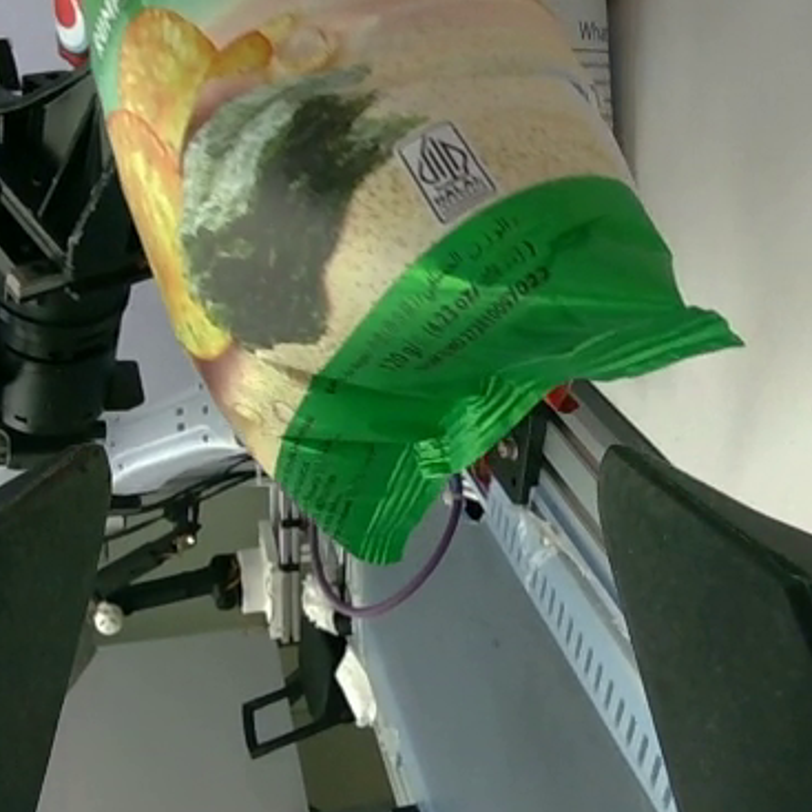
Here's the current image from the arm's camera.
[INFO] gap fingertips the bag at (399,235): 40 millimetres.
